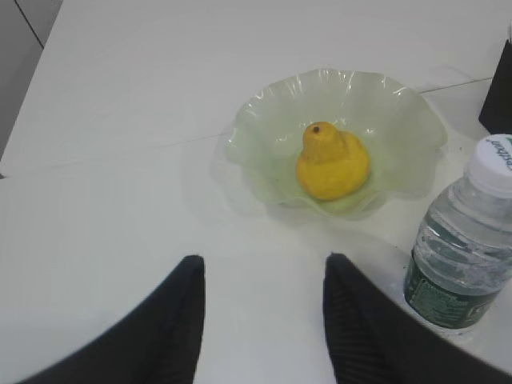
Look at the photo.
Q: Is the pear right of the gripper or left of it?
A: Right.
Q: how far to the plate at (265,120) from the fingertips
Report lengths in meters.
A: 0.360m.
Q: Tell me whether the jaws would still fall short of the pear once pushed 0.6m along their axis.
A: No.
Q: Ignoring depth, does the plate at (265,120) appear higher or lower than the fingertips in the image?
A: Higher.
